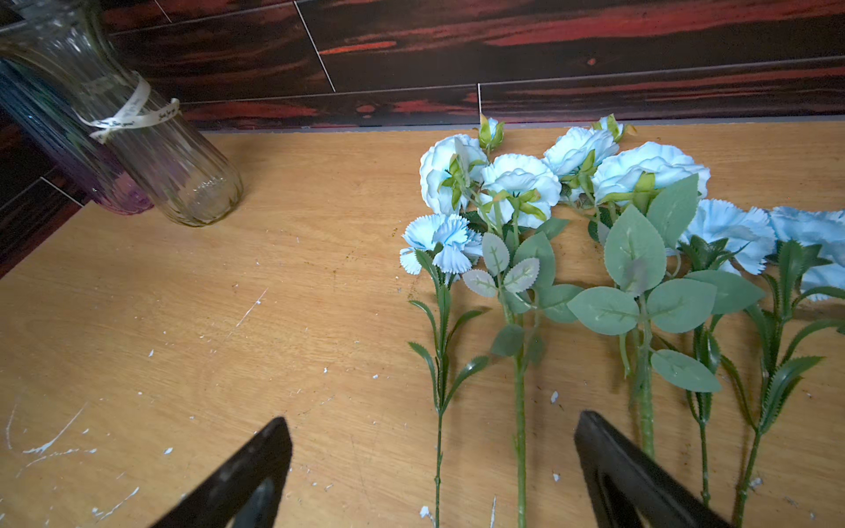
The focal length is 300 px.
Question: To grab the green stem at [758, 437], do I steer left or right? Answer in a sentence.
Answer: Relative to the gripper, the green stem at [758, 437] is on the right.

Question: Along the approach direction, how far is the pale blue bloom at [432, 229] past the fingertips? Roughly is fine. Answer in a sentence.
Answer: Depth-wise, along the approach, the pale blue bloom at [432, 229] lies in front of the fingers by 17 cm.

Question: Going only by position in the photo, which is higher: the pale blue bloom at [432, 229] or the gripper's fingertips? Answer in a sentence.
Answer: In the photo, the pale blue bloom at [432, 229] appears higher than the gripper's fingertips.

